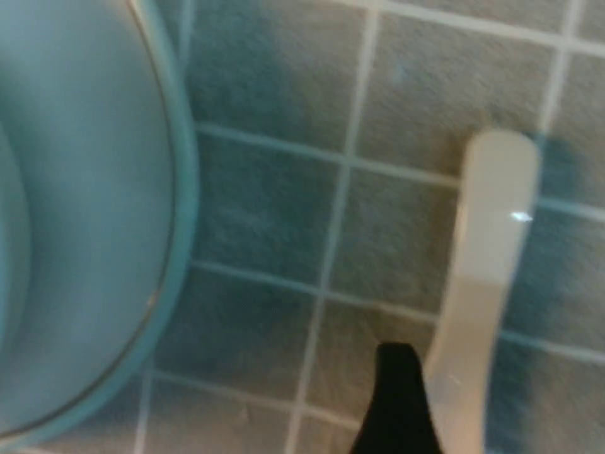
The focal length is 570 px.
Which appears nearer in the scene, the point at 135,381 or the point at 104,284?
the point at 104,284

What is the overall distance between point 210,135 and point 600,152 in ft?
0.35

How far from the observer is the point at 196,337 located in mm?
178

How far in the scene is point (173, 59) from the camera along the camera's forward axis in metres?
0.14

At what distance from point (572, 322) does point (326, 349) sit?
0.237 ft

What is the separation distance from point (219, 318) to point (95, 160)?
2.31 inches

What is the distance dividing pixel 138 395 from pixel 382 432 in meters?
0.12

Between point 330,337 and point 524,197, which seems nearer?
point 524,197

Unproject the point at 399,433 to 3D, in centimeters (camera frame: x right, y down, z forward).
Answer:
(1.4, 3.1, 8.5)

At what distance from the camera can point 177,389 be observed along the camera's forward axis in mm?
184

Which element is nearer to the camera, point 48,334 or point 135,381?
point 48,334

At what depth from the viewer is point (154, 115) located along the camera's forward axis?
147 mm

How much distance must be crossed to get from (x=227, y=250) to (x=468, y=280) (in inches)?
2.75

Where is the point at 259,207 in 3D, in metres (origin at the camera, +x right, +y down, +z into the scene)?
(-0.012, -0.006, 0.166)

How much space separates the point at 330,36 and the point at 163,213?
0.06 m

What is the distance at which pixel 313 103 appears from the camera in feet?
0.52

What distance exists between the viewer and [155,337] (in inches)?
6.41

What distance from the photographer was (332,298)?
170 mm

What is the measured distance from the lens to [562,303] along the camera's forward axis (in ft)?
0.53

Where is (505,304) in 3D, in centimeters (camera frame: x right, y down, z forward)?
(5.9, 2.3, 16.3)

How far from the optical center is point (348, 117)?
0.513 feet
